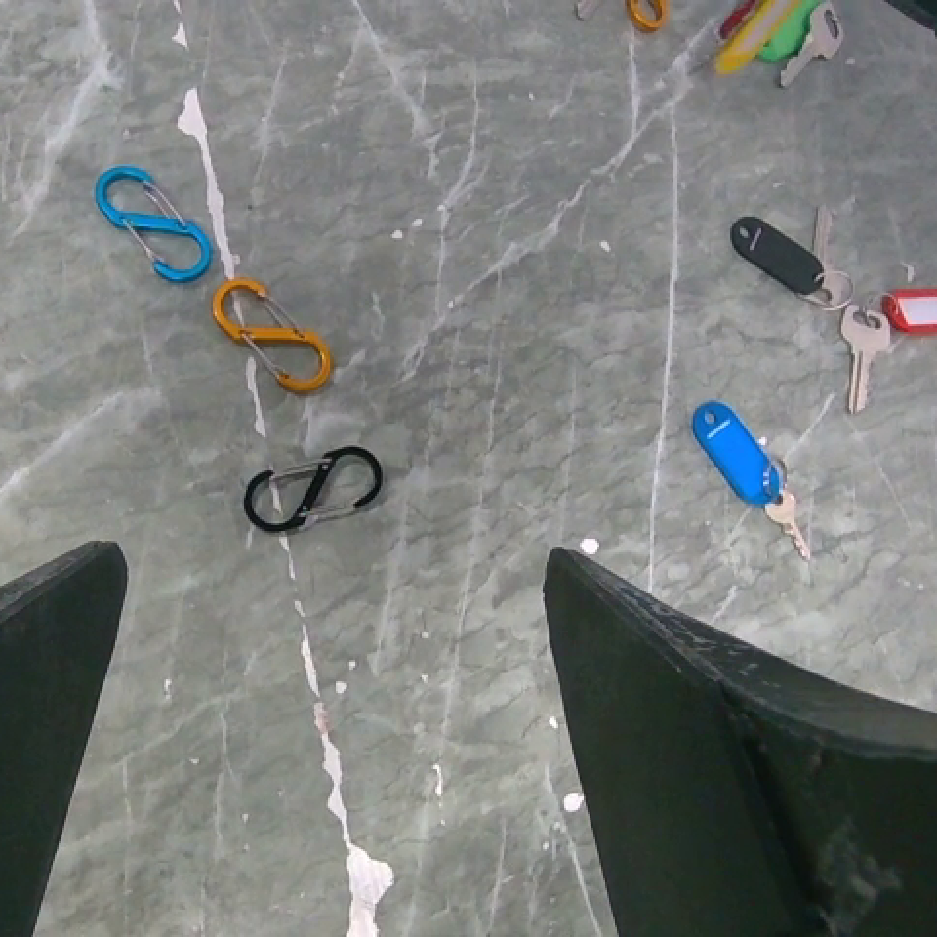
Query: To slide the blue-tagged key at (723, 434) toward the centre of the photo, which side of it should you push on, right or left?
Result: right
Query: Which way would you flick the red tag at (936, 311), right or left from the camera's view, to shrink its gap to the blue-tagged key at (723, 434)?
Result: left
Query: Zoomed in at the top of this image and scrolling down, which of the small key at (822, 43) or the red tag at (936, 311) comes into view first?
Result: the small key
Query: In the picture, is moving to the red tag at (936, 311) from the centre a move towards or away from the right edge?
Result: towards
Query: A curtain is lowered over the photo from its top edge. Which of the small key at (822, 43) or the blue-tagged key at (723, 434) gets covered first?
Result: the small key
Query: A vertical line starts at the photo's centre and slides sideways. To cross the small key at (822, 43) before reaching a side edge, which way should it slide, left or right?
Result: right
